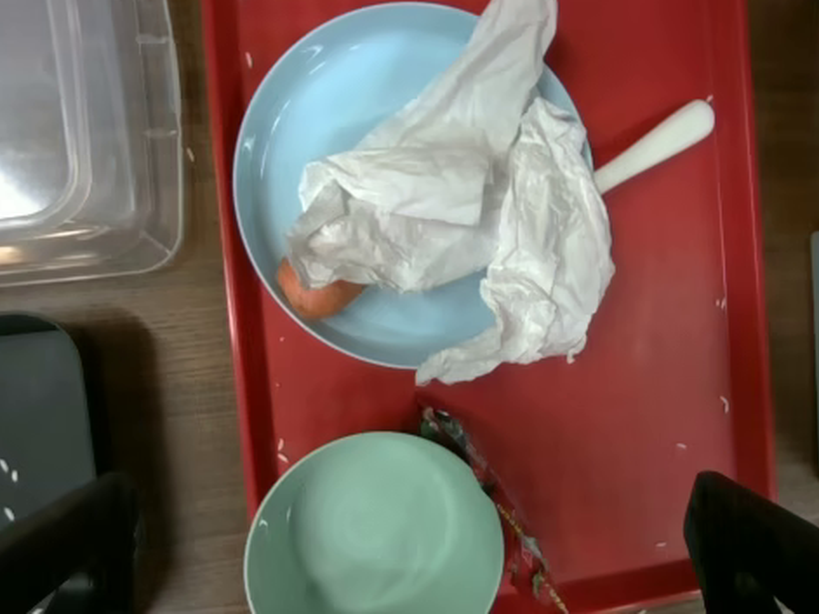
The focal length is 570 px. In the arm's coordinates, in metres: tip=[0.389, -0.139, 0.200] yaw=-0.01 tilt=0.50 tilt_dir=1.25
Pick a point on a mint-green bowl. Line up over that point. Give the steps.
Mint-green bowl: pixel (376, 529)
Going straight down, the gripper lands at: (351, 371)
Offset right in the image ≈ 0.015 m
Offset up in the image ≈ -0.085 m
Image right, in the arm's axes = (cos(yaw), sin(yaw)) = (cos(-0.01), sin(-0.01)) = (1.000, -0.010)
Image up, in the arm's axes = (-sin(yaw), cos(yaw)) = (0.010, 1.000)
Move = offset right × image right + offset up × image up = 0.015 × (1.000, -0.010) + (-0.085) × (0.010, 1.000) = (0.014, -0.085) m
Target = tip + move = (0.389, -0.139) + (0.014, -0.085) = (0.403, -0.224) m
Distance to move = √(0.014² + (-0.085)²) = 0.086 m
Lined up already (within 0.02 m)? 0.086 ≥ 0.02, so no
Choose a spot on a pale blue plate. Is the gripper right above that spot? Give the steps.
Pale blue plate: pixel (366, 63)
Going straight down, the gripper lands at: (351, 371)
Offset right in the image ≈ 0.004 m
Offset up in the image ≈ 0.160 m
Image right, in the arm's axes = (cos(yaw), sin(yaw)) = (cos(-0.01), sin(-0.01)) = (1.000, -0.010)
Image up, in the arm's axes = (-sin(yaw), cos(yaw)) = (0.010, 1.000)
Move = offset right × image right + offset up × image up = 0.004 × (1.000, -0.010) + 0.160 × (0.010, 1.000) = (0.006, 0.160) m
Target = tip + move = (0.389, -0.139) + (0.006, 0.160) = (0.395, 0.021) m
Distance to move = √(0.006² + 0.160²) = 0.160 m
Lined up (within 0.02 m)? 0.160 ≥ 0.02, so no
